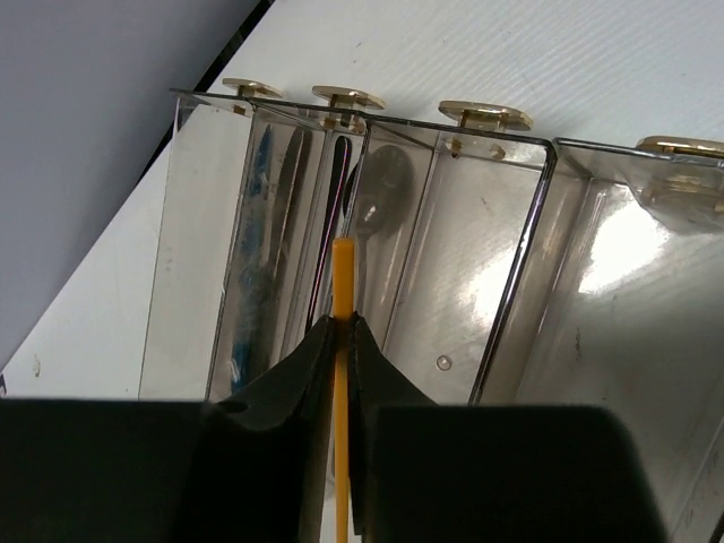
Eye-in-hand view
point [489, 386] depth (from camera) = 0.224 meters.
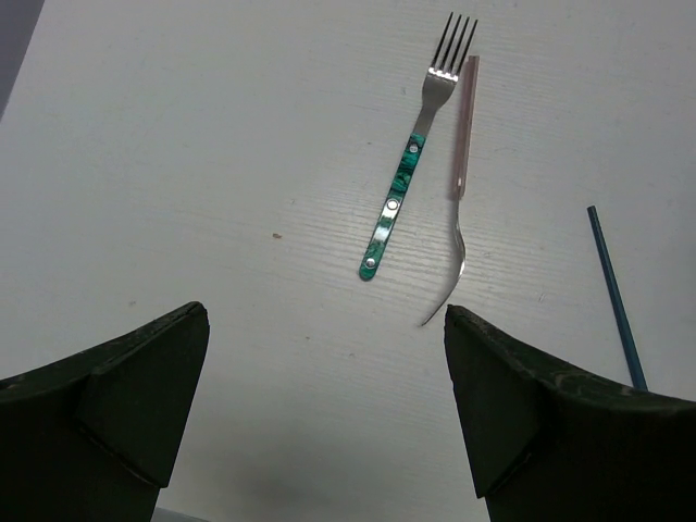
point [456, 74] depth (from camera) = 0.334 meters.
